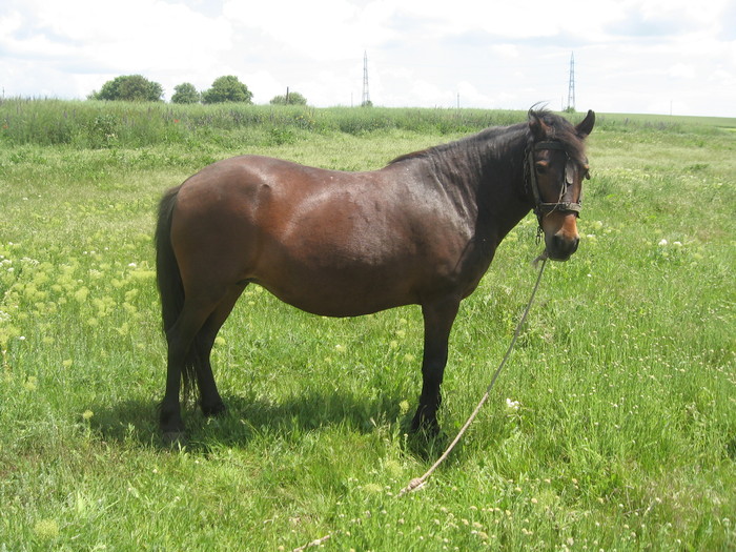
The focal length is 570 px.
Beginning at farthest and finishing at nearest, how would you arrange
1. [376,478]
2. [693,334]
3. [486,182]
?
1. [693,334]
2. [486,182]
3. [376,478]

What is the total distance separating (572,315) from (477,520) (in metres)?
3.14

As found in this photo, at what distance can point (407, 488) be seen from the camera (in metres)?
3.28

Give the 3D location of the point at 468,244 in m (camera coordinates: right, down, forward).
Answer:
(0.69, -0.22, 3.95)

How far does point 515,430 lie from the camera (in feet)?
13.1

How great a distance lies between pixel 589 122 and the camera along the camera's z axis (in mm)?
3723

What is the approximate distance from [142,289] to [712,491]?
543 centimetres

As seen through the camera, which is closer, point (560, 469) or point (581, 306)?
point (560, 469)

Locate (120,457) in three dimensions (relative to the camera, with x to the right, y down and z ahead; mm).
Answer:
(-1565, 1150, 3623)

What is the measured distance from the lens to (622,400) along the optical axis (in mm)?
4012

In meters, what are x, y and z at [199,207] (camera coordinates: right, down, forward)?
(-1.13, -0.46, 3.84)

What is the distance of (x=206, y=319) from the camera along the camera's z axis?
419cm

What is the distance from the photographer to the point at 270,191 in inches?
152

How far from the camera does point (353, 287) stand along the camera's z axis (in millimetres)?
3930

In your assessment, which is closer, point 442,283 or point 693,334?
point 442,283

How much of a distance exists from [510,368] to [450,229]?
4.85 ft

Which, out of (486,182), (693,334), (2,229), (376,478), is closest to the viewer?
(376,478)

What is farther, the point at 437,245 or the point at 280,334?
the point at 280,334

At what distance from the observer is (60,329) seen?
5.15m

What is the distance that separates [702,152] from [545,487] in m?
29.1

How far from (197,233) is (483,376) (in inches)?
96.1

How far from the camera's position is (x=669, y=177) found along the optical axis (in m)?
16.1

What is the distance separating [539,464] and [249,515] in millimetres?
1838
